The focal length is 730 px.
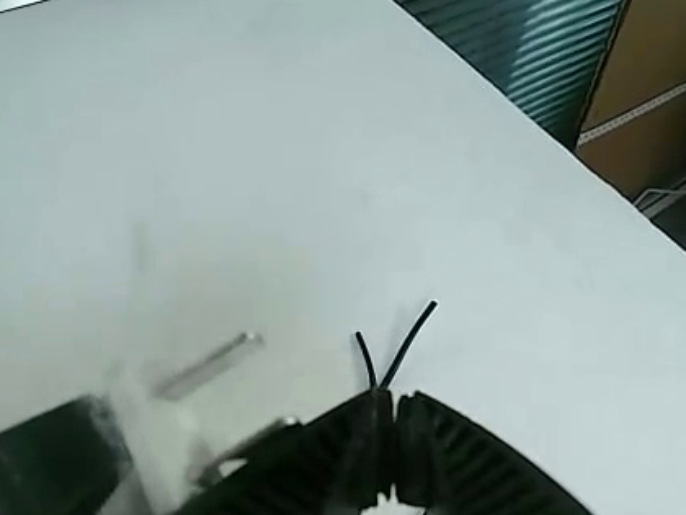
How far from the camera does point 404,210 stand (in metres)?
0.47

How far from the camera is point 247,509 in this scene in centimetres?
10.0

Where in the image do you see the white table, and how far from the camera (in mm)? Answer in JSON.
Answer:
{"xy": [89, 103], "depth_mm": 517}

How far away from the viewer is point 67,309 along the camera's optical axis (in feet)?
1.38

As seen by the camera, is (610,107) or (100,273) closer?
(100,273)

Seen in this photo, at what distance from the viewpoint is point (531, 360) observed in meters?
0.41

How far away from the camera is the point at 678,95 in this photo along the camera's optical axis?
1.31 metres

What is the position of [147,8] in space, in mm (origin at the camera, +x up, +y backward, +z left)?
(183, -579, 142)

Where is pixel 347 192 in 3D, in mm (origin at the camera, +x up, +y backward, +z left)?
(42, -483, -3)

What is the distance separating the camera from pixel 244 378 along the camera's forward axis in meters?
0.40

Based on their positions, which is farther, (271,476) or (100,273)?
(100,273)

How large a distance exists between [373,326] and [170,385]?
0.372 feet

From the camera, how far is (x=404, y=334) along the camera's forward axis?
0.42 metres

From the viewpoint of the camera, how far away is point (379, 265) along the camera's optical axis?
17.63 inches

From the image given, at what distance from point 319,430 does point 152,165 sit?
39.5 centimetres

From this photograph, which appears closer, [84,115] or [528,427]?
[528,427]

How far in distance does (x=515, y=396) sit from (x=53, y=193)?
30.0cm

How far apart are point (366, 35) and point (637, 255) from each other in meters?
0.27

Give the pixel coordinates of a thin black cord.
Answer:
(414, 331)
